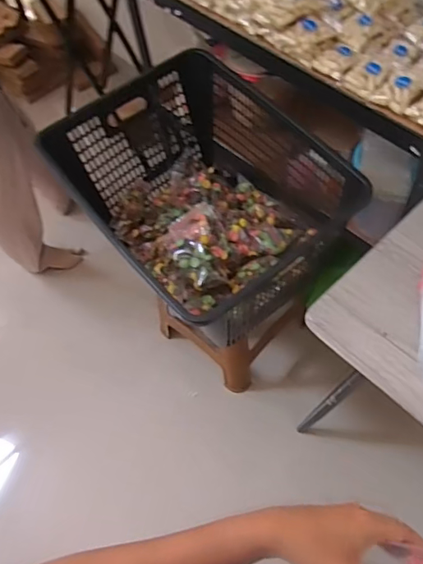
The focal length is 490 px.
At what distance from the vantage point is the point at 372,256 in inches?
32.71

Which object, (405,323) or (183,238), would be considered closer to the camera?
(405,323)

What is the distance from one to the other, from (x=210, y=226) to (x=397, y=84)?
1.434ft

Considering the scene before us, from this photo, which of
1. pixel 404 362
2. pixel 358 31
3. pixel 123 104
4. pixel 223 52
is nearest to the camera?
pixel 404 362

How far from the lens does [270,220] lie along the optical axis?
1.111m

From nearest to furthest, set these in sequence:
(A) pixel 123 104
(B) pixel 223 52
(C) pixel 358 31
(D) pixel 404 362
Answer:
(D) pixel 404 362 → (C) pixel 358 31 → (A) pixel 123 104 → (B) pixel 223 52

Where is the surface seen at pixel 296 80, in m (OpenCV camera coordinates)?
(0.192, -0.440, 1.090)

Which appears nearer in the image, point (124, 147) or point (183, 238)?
point (183, 238)

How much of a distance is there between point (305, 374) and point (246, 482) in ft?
1.768

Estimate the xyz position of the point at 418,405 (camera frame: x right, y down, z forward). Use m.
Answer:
(0.311, 0.186, 0.697)

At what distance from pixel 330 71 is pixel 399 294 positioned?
1.430 ft

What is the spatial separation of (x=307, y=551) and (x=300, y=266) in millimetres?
607

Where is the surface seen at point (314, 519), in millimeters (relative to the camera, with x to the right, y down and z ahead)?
(84, 194, 384)

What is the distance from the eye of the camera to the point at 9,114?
1.305 metres

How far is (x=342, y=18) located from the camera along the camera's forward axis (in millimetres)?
943

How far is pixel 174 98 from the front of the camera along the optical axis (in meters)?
1.193

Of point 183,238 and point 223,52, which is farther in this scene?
point 223,52

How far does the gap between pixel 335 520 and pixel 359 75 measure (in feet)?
2.576

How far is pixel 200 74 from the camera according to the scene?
1.132 m

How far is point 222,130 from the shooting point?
121.8 centimetres

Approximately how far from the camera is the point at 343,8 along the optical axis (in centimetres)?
94.5

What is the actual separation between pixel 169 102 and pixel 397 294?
714 mm

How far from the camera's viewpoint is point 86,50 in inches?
79.18
